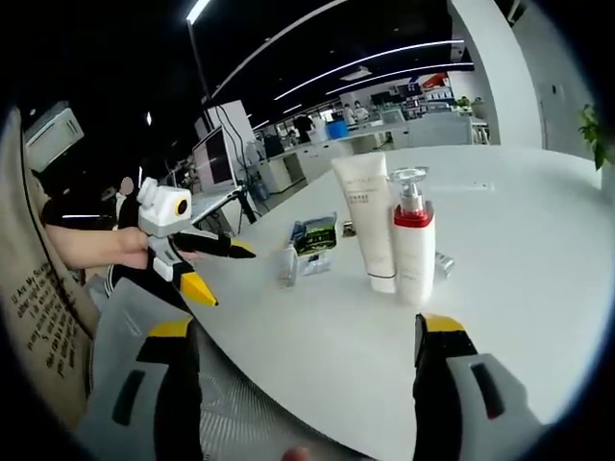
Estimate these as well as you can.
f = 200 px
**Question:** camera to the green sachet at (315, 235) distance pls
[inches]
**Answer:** 18.2 inches

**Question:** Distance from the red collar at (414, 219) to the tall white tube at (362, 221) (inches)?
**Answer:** 2.5 inches

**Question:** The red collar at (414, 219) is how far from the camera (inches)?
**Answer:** 6.5 inches

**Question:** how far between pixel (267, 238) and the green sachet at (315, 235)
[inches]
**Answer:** 6.2 inches

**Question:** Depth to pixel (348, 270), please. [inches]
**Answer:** 12.9 inches

